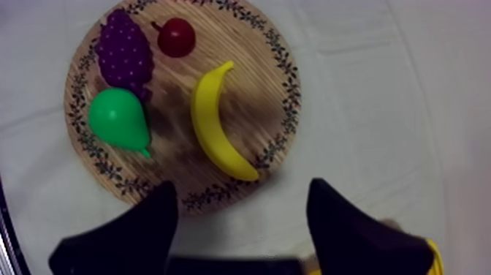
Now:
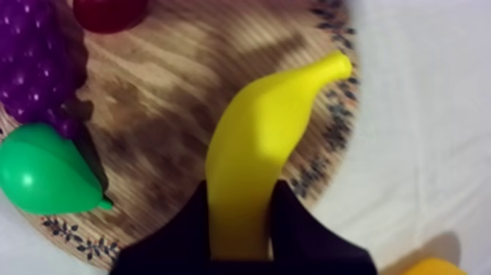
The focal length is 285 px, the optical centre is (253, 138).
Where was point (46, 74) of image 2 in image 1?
[140, 63]
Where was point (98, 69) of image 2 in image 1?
[159, 75]
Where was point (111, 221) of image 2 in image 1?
[147, 167]
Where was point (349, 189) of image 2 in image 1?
[300, 164]
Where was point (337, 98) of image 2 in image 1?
[288, 103]
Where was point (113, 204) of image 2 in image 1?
[151, 155]
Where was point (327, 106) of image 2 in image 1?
[283, 107]
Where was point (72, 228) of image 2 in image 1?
[117, 169]
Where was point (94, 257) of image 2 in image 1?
[127, 193]
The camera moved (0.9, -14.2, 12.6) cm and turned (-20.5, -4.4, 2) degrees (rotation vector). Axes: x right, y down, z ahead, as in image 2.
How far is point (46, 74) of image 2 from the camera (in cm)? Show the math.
In image 1: (140, 63)
Lens distortion: too large to triangulate
Depth by eye ~ 12.7 cm
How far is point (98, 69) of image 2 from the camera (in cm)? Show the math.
In image 1: (159, 75)
Lens distortion: too large to triangulate
Depth by eye ~ 16.9 cm
